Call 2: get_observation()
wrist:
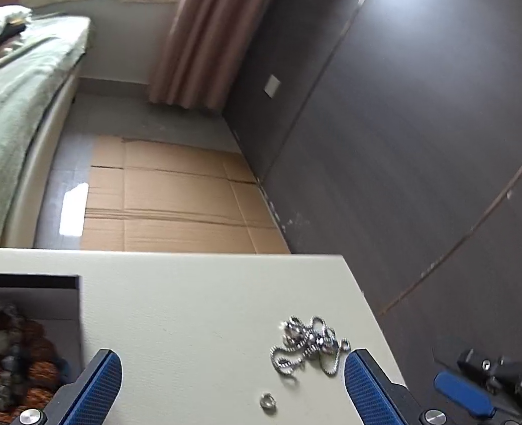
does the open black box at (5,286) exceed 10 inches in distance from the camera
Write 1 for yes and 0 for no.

0

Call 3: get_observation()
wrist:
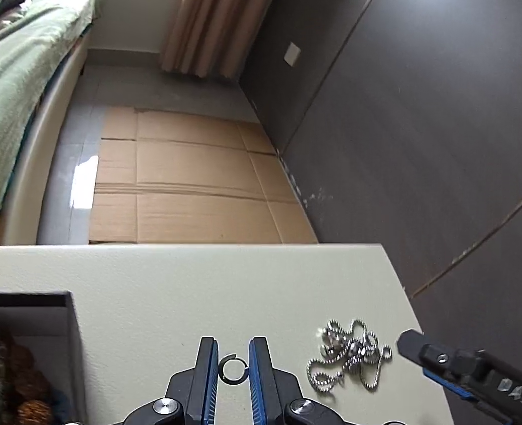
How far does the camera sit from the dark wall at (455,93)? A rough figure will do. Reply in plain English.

I'd say 23 inches.

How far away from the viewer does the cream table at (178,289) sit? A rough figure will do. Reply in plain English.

Around 8 inches.

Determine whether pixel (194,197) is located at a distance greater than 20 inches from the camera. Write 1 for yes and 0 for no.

1

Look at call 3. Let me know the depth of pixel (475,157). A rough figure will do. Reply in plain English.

The depth is 21 inches.

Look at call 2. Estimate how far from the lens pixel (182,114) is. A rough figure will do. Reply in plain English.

I'd say 62 inches.

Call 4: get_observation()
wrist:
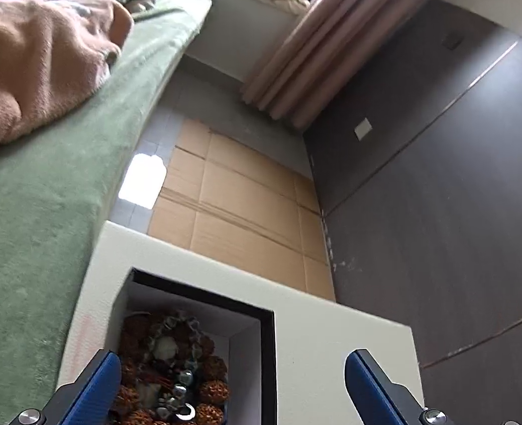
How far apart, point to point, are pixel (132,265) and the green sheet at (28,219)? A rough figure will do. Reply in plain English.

They're about 4 inches apart.

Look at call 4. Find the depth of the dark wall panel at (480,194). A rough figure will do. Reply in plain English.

28 inches or so.

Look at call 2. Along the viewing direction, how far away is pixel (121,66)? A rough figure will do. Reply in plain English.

Somewhere near 54 inches.

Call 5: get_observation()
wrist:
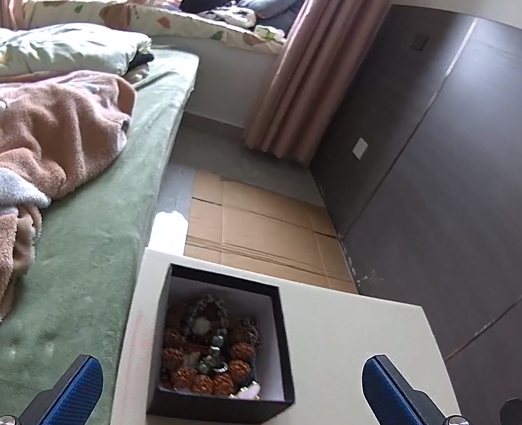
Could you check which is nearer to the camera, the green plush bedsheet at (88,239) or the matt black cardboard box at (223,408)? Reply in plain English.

The matt black cardboard box is the nearer one.

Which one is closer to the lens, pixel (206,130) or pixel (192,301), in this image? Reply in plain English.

Pixel (192,301) is closer to the camera.

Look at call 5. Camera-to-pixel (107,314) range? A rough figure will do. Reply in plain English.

Maybe 10 inches.

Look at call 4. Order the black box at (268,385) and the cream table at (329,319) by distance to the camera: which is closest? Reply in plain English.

The black box, I think.

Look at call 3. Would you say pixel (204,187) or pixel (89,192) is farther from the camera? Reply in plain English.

Pixel (204,187) is deeper.

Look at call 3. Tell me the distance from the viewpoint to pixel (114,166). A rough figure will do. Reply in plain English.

Maybe 35 inches.

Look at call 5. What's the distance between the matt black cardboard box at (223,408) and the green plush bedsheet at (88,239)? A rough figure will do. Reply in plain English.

Best guess: 9 inches.

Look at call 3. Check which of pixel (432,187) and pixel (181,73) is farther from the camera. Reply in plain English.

Pixel (181,73), I'd say.

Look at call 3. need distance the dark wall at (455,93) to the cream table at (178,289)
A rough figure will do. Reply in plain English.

Estimated: 28 inches.

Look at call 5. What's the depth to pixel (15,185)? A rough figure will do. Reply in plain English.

The depth is 9 inches.

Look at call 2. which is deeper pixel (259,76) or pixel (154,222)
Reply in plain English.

It's pixel (259,76).

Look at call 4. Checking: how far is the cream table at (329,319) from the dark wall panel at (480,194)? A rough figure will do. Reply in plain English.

Looks like 28 inches.

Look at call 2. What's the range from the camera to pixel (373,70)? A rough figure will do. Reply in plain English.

Approximately 32 inches.

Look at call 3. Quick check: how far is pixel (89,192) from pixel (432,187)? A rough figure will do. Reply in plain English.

35 inches or so.

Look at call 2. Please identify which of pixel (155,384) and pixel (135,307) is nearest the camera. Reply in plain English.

Pixel (155,384), it seems.

